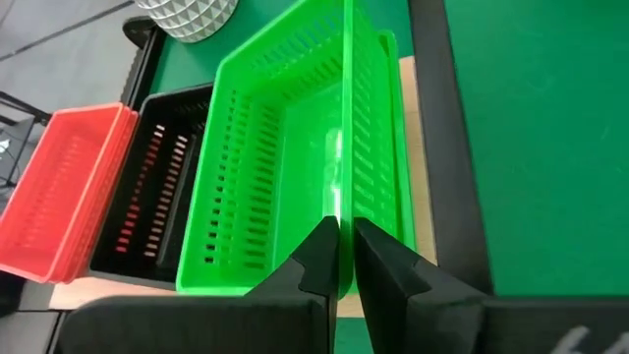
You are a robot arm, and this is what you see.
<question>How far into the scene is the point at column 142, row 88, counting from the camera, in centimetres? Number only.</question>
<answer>47.9</answer>
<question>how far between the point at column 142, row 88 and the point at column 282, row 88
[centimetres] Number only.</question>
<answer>35.5</answer>
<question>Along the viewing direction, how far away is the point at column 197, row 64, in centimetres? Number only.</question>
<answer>45.7</answer>
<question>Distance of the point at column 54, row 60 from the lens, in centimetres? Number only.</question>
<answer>271.8</answer>
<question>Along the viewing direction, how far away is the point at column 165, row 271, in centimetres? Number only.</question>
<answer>24.8</answer>
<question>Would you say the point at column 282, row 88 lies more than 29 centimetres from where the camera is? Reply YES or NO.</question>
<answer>NO</answer>
